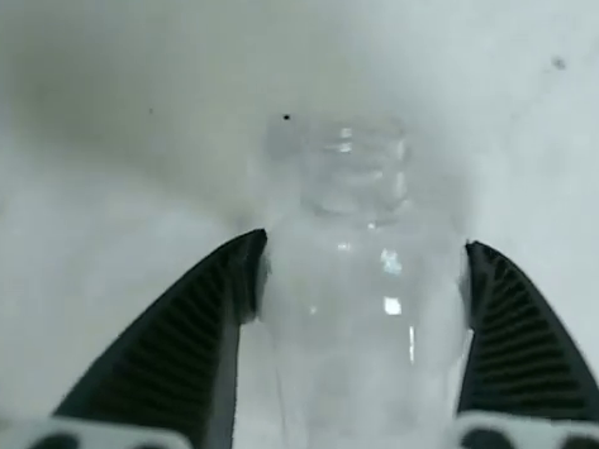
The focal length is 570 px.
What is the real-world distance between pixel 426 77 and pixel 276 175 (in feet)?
0.14

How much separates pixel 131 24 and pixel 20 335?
9.6 centimetres

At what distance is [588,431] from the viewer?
79 mm

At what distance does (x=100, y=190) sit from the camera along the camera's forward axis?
0.474ft

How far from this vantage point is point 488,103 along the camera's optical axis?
0.12 metres

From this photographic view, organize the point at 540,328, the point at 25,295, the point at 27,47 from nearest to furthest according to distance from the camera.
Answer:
the point at 540,328 < the point at 27,47 < the point at 25,295

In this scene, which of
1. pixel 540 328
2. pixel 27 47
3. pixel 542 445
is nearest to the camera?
pixel 542 445

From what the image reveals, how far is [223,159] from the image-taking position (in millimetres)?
137

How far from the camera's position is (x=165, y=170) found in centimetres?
14.0

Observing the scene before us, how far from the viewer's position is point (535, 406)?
0.09 metres

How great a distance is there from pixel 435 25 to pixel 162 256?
0.288 ft

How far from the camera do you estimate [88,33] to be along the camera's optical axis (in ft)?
0.41

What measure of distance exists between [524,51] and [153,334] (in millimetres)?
92

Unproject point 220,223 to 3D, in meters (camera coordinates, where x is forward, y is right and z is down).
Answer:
(0.145, -0.020, 0.000)

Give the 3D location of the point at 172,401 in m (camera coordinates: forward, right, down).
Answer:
(0.090, -0.019, 0.027)

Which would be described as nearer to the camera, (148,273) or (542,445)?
(542,445)

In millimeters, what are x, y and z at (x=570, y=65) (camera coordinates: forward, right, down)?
(116, 57, -34)

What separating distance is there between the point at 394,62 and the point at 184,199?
0.06 meters

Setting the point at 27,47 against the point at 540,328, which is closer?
the point at 540,328

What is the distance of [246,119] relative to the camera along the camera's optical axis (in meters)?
0.13

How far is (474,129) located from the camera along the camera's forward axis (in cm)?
12.5

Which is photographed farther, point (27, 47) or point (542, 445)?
point (27, 47)

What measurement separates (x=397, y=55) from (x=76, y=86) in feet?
0.24
